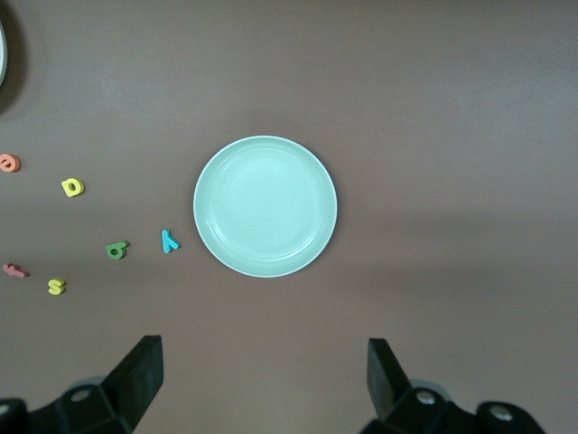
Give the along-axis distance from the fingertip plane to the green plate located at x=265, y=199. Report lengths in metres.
Approximately 0.344 m.
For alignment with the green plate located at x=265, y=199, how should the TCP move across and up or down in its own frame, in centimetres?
Left: 2.2 cm / up: 4.8 cm.
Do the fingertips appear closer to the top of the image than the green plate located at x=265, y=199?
No.
